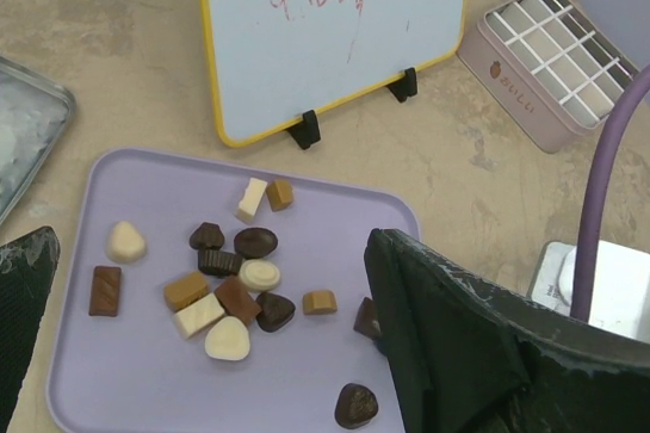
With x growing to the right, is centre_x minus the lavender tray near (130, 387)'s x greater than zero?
yes
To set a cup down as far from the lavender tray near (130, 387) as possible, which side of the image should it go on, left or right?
right
